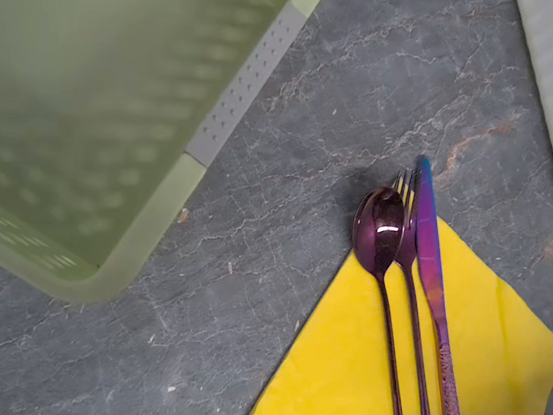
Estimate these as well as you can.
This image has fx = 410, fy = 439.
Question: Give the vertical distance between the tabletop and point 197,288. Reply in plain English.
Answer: Relative to the tabletop, the height of point 197,288 is 0.0 inches.

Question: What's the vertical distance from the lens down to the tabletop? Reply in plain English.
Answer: The lens's height over the tabletop is 9.4 inches.

